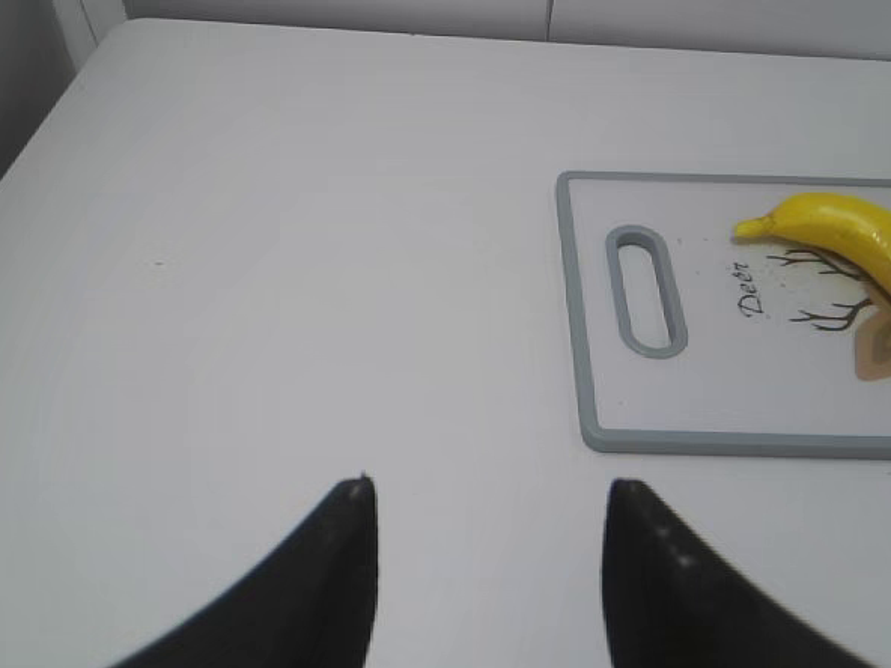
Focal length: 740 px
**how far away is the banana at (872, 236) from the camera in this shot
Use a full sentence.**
The camera is separated from the banana at (872, 236) by 451 millimeters.

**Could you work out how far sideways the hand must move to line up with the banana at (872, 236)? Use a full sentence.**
The TCP must translate sideways to align with the banana at (872, 236), by 235 millimeters right.

